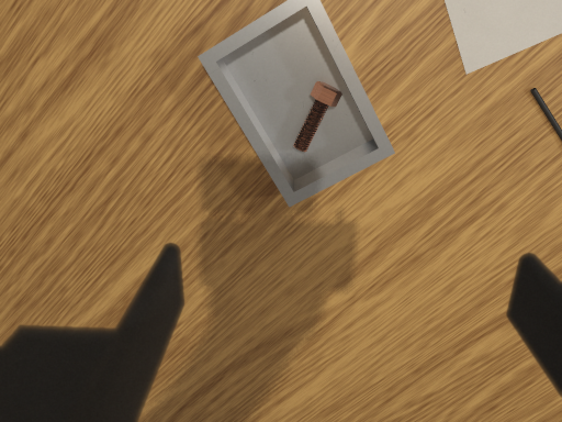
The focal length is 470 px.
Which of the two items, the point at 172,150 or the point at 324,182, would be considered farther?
the point at 172,150

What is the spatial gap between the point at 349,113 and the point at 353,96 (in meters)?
0.03

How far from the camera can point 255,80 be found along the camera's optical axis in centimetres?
29.8

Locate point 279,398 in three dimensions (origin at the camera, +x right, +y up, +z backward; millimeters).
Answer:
(-1, -161, -407)

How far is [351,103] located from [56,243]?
9.35 inches

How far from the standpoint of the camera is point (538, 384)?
0.39 metres

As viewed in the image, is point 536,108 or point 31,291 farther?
point 31,291

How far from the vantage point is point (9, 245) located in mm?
355

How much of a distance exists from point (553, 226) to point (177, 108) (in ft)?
0.90

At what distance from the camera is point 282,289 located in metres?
0.36

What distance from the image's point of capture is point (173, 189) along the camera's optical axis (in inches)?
13.10

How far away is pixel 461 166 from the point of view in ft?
1.05

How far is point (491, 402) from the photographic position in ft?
1.32

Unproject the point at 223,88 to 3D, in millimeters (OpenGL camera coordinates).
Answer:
(-34, 72, -279)

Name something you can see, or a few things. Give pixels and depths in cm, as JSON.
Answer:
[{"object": "tray", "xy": [285, 101], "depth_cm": 30.3}, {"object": "bolt", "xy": [317, 112], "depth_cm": 29.3}]

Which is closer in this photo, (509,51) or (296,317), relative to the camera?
(509,51)

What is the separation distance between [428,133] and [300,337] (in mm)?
187

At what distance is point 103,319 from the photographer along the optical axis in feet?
1.25
